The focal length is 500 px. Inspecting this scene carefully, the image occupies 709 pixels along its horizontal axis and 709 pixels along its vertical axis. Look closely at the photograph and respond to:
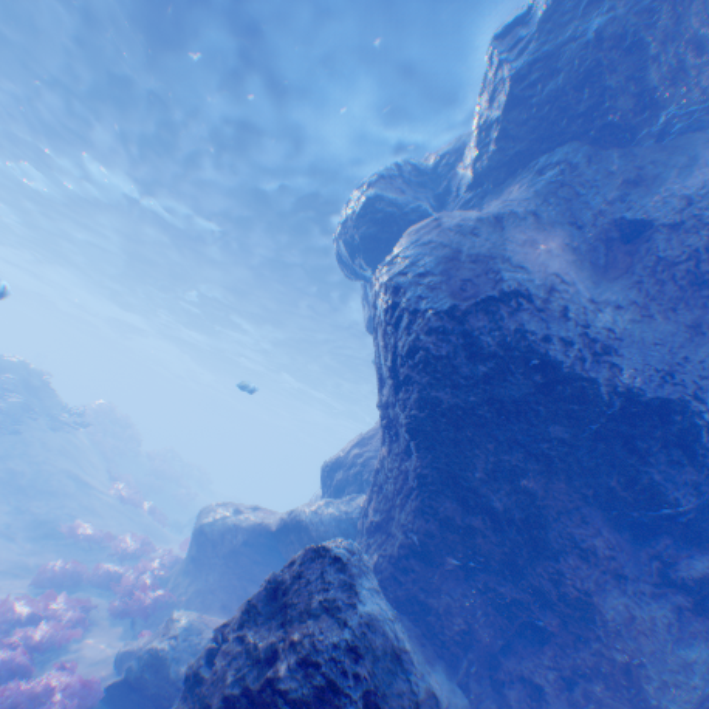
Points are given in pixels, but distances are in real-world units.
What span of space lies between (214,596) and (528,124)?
39.1ft

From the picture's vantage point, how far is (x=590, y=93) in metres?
7.26

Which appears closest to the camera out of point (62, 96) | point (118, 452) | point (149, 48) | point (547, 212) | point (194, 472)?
point (547, 212)

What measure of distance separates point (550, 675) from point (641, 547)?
2.17m

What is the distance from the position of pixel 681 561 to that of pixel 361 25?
10.8 m

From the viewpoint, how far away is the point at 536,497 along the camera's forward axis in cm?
650

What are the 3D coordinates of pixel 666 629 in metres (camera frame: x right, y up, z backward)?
(3.77, -3.35, -5.86)

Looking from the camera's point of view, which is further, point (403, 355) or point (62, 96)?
point (62, 96)

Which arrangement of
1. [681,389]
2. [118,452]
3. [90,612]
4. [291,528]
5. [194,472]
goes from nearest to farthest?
[681,389] < [291,528] < [90,612] < [118,452] < [194,472]

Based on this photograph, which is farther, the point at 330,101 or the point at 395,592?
the point at 330,101

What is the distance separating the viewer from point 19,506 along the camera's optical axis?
16377 mm

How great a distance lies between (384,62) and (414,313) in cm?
707

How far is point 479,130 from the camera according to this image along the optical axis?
879 cm

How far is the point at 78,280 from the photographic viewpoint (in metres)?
39.5

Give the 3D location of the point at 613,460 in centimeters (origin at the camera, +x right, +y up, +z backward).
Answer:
(325, -137, -629)

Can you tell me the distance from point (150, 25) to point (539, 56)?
31.6 feet

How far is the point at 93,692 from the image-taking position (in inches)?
319

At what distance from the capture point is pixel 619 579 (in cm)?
622

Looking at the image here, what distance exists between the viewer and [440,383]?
21.6ft

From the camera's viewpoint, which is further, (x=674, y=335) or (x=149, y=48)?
(x=149, y=48)

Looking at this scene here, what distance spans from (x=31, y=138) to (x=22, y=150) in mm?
1857

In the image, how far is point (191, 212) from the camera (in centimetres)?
2091

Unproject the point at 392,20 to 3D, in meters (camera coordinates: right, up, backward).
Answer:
(0.68, 6.28, -10.24)
